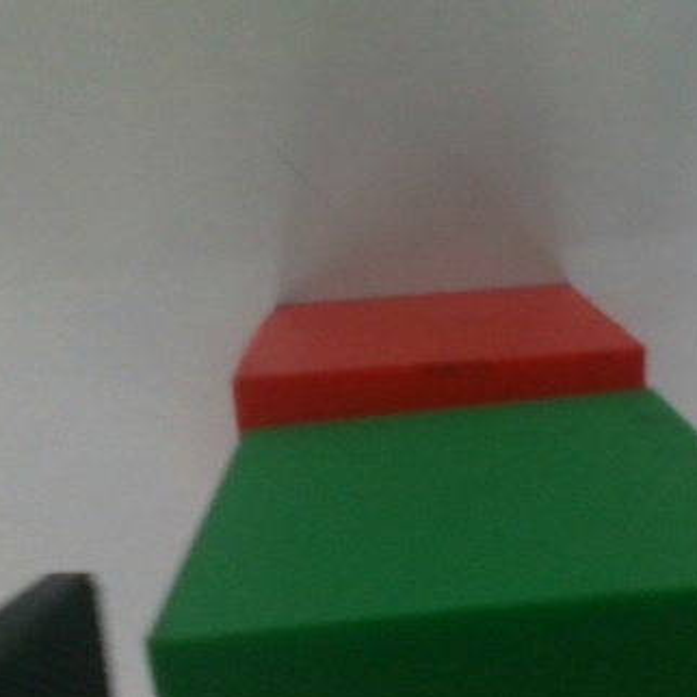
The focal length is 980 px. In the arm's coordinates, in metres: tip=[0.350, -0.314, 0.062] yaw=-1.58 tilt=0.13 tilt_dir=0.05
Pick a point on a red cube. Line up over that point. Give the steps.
Red cube: pixel (438, 356)
Where the gripper would land: (429, 481)
Error right in the picture ≈ 0.002 m
Error up in the picture ≈ 0.029 m
Picture right, in the arm's axes = (cos(yaw), sin(yaw)) = (cos(-1.58), sin(-1.58)) = (-0.009, -1.000)
Picture up, in the arm's axes = (-sin(yaw), cos(yaw)) = (1.000, -0.009)
Move = error right · picture right + error up · picture up = 0.002 · (-0.009, -1.000) + 0.029 · (1.000, -0.009) = (0.029, -0.002) m
Goal = tip + move = (0.350, -0.314) + (0.029, -0.002) = (0.379, -0.316) m
Length of the move = √(0.029² + (-0.002)²) = 0.029 m
Lined up before the move (within 0.02 m)? 0.029 ≥ 0.02, so no
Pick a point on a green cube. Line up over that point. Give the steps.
Green cube: pixel (496, 574)
Where the gripper would land: (429, 481)
Error right in the picture ≈ 0.005 m
Error up in the picture ≈ 0.020 m, after correcting for the viewing angle (in raw pixels, the point is below the landing spot)
Picture right, in the arm's axes = (cos(yaw), sin(yaw)) = (cos(-1.58), sin(-1.58)) = (-0.009, -1.000)
Picture up, in the arm's axes = (-sin(yaw), cos(yaw)) = (1.000, -0.009)
Move = error right · picture right + error up · picture up = 0.005 · (-0.009, -1.000) + 0.020 · (1.000, -0.009) = (0.020, -0.005) m
Goal = tip + move = (0.350, -0.314) + (0.020, -0.005) = (0.370, -0.319) m
Length of the move = √(0.020² + (-0.005)²) = 0.021 m
Lined up before the move (within 0.02 m)? 0.021 ≥ 0.02, so no
